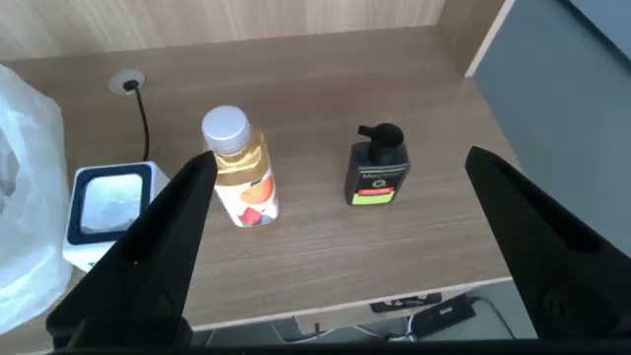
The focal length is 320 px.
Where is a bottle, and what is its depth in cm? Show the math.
Position in the image: (367, 168)
Opposite edges: (349, 164), (409, 164)
Size in pixels = 409 − 349 = 60 px
Physical size ≈ 6.8 cm
Distance from the camera = focal length × physical size / size in pixels = 320 × 6.8 / 60 = 36.3 cm
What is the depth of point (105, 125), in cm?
48.1
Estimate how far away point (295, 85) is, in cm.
52.8
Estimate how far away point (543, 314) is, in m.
0.08
